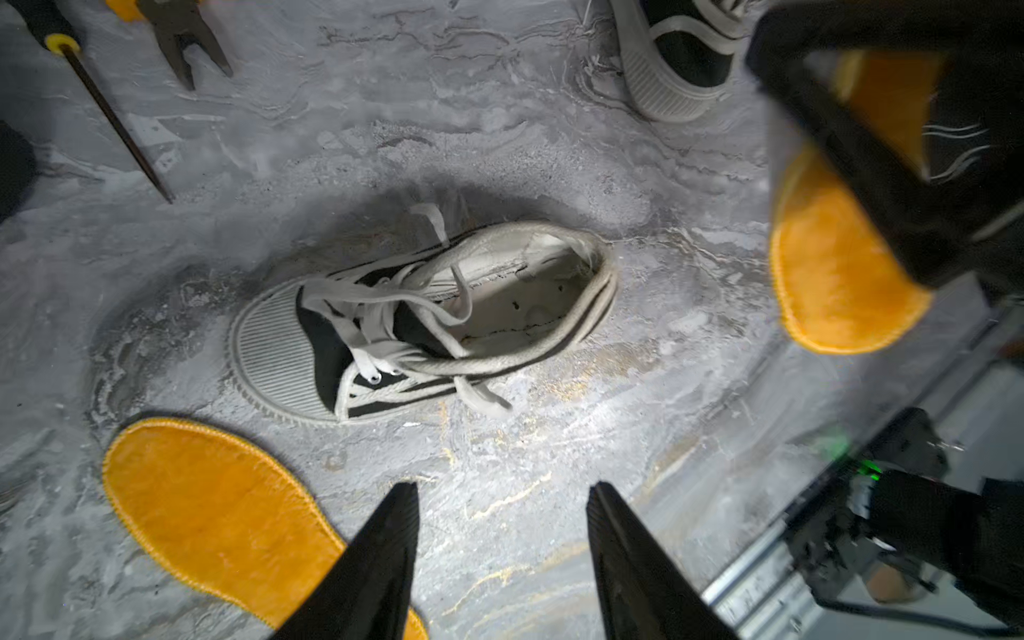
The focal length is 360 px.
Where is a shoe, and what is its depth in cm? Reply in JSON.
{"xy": [350, 345], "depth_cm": 18.3}
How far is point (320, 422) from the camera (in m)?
0.206
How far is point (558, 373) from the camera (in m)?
0.275
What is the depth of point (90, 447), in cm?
21.0
